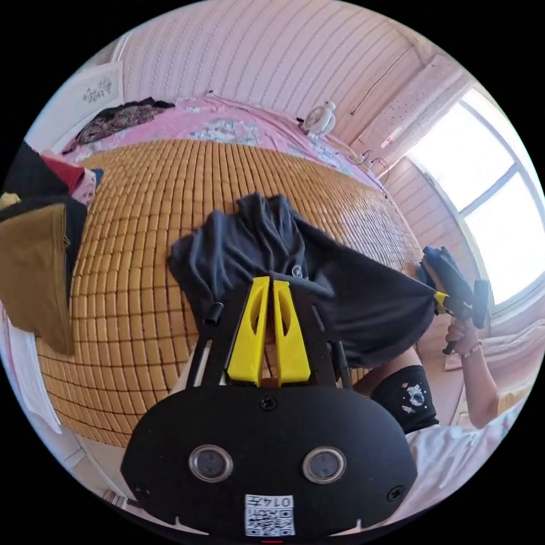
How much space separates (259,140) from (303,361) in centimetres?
83.2

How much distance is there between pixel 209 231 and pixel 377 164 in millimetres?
1955

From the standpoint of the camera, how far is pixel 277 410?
0.143ft

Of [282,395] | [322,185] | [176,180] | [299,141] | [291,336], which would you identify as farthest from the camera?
[299,141]

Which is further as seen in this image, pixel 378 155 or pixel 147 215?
pixel 378 155

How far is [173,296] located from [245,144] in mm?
637

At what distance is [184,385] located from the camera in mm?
54

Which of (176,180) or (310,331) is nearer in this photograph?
(310,331)

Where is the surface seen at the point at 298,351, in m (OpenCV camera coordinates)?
(0.011, 0.034, 0.070)

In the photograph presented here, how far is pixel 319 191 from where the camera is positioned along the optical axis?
538 mm

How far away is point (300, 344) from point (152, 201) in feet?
1.343

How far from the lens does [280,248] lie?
0.323m

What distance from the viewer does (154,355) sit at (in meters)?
0.190

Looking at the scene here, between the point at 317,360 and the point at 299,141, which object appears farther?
the point at 299,141

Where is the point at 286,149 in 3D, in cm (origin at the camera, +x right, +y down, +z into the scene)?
(5.8, -60.4, 60.8)

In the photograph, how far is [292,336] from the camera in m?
0.078

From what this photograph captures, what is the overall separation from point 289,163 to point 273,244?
461 millimetres

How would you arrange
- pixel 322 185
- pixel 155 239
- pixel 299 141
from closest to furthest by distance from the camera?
pixel 155 239 < pixel 322 185 < pixel 299 141

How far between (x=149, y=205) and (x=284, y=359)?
402mm

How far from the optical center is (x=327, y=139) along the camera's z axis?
1.021 metres

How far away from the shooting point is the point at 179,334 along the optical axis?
0.220 m

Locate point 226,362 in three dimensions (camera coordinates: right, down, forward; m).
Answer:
(-0.022, 0.037, 0.064)

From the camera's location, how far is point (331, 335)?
77 millimetres
